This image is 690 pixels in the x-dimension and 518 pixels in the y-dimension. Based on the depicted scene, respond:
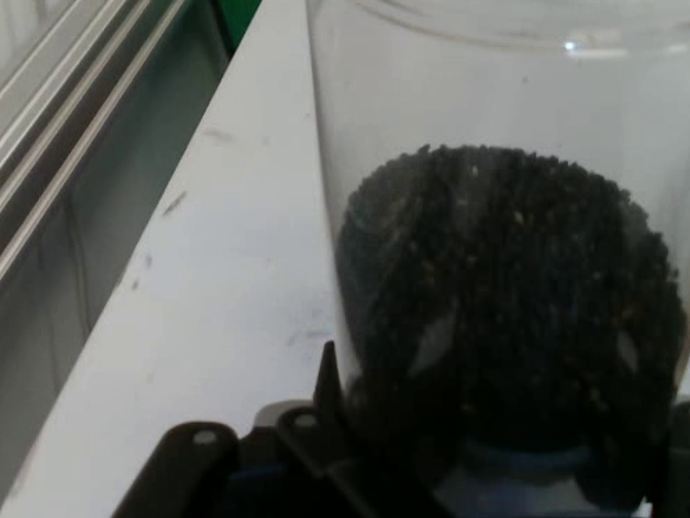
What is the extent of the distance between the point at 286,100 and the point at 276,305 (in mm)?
156

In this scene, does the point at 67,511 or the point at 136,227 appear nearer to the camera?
the point at 67,511

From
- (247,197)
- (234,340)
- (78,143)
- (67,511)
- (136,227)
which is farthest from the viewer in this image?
(136,227)

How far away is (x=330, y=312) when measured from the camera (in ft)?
1.164

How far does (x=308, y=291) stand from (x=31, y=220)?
26.1cm

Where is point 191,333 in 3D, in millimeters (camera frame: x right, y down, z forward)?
(-67, 32, 364)

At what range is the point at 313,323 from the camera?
353 millimetres

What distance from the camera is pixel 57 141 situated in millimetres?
563

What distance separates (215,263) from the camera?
391 millimetres

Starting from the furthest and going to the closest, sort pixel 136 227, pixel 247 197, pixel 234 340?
pixel 136 227, pixel 247 197, pixel 234 340

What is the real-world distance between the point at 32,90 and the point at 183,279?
10.20 inches

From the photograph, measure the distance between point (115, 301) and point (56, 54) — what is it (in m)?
0.288

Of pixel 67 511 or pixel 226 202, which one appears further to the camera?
pixel 226 202

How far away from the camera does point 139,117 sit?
796mm

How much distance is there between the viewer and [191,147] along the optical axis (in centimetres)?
46.0

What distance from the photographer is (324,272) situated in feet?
1.220

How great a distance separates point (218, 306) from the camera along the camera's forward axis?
37.2cm

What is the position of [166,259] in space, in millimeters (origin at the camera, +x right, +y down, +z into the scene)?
(-86, 0, 400)

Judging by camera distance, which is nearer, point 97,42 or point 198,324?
point 198,324

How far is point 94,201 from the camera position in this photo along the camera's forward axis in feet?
2.396

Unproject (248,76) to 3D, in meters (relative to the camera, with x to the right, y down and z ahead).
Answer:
(-0.058, -0.110, 0.500)

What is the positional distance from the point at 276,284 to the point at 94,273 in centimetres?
41.7

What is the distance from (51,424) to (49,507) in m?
0.038
